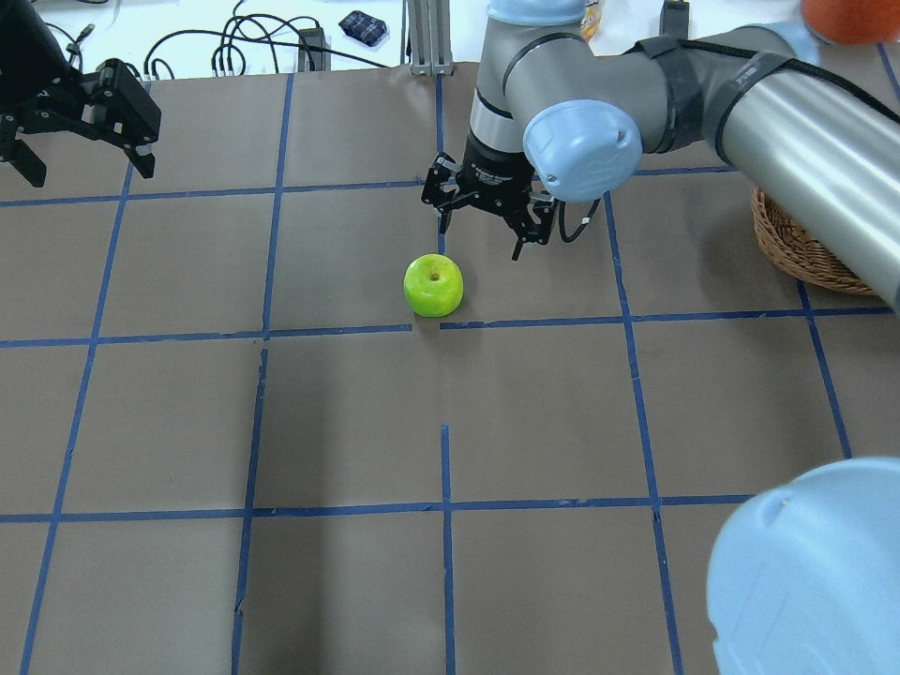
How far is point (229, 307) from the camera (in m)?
0.91
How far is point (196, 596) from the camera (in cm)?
76.0
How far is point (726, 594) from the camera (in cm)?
25.6
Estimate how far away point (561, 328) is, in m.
0.87
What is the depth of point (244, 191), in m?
0.99
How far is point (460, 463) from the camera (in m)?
0.80
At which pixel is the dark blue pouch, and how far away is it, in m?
(368, 30), 1.210 m
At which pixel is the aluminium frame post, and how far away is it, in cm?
(430, 50), 102.3 cm
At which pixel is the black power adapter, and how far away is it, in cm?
(314, 48), 117.9 cm
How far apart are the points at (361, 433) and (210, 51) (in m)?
0.82
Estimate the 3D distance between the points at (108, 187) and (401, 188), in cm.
45.7
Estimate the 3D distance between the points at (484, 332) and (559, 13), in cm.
44.9
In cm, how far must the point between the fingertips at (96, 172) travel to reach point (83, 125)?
8.2
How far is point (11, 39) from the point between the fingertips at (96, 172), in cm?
15.6
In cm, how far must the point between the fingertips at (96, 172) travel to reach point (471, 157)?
33.5
